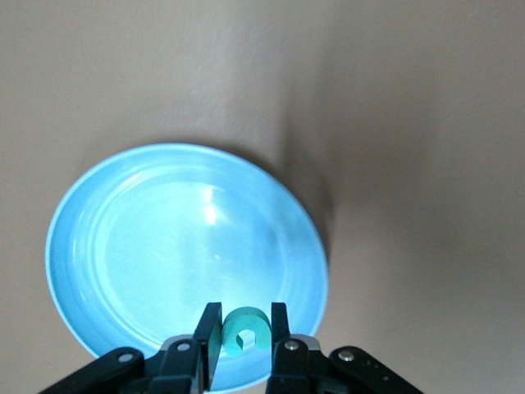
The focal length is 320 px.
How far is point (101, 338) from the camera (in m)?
0.242
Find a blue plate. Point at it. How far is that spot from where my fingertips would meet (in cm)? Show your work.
Where the fingertips would meet: pixel (245, 320), depth ≈ 16.4 cm
Blue plate: pixel (168, 229), depth ≈ 22.7 cm
Forward = object depth - fingertip depth = 22.7 - 16.4 = 6.3 cm
Right of the fingertips ≈ -5.9 cm
Down from the fingertips ≈ -4.2 cm
Distance = sqrt(forward^2 + right^2 + down^2) = sqrt(6.3^2 + (-5.9)^2 + (-4.2)^2) = 9.6 cm
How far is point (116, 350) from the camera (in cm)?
11.1
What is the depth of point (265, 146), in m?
0.213
